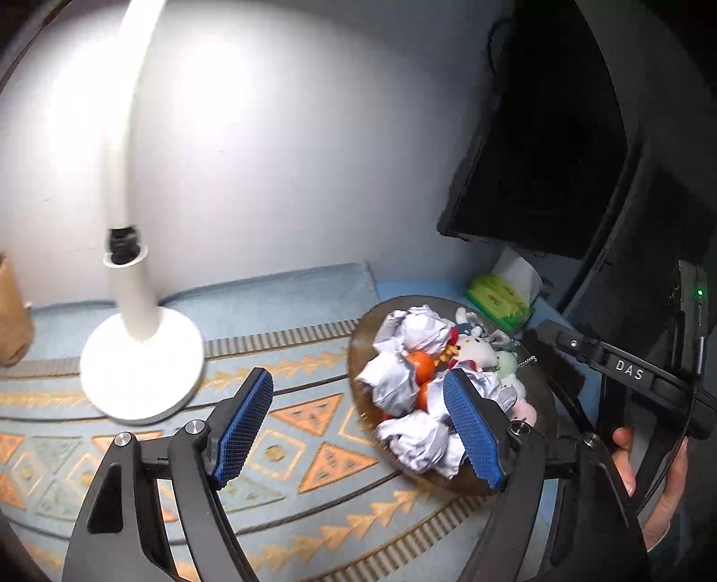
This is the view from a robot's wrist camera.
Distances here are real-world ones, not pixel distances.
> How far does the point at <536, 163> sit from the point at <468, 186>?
The distance is about 156 mm.
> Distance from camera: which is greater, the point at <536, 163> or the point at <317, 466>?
Probably the point at <536, 163>.
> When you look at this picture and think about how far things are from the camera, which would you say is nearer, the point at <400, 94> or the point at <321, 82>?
The point at <321, 82> is closer to the camera.
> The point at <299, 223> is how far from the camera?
I'd say 354 mm.
